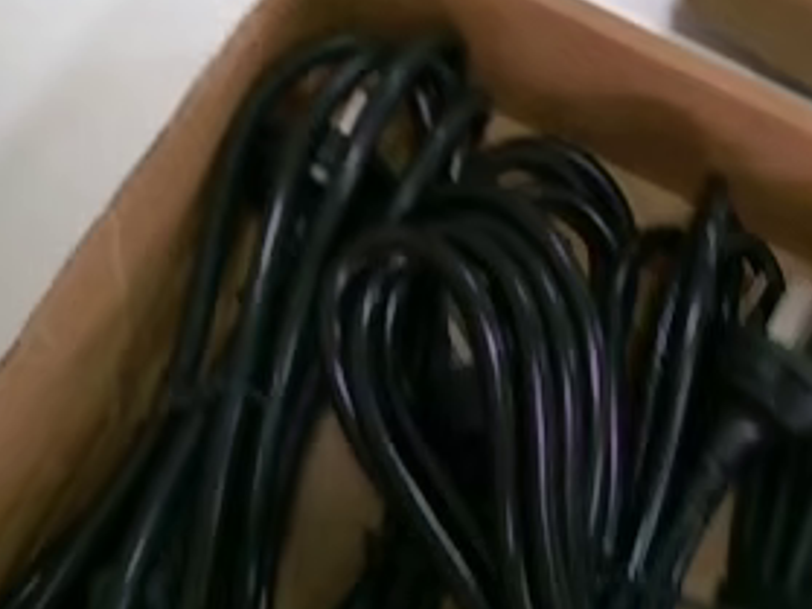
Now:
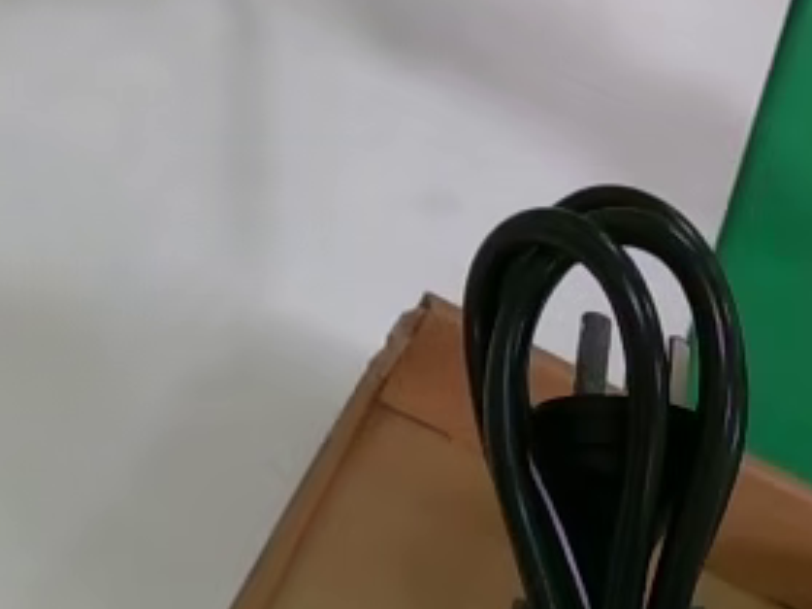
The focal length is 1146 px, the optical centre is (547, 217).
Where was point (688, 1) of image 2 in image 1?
out of view
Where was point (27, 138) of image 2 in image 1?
out of view
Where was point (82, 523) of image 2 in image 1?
out of view
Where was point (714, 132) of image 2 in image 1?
out of view
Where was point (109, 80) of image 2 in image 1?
out of view
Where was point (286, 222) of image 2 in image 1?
out of view
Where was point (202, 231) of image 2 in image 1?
out of view
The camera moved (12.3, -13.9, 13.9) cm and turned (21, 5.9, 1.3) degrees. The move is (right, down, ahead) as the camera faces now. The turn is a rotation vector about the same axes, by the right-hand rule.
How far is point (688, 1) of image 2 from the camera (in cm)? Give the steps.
Same point in image 1: out of view, so can't triangulate
Estimated depth ≈ 61.2 cm
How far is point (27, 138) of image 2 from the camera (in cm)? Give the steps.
Same point in image 1: out of view, so can't triangulate
Estimated depth ≈ 40.4 cm
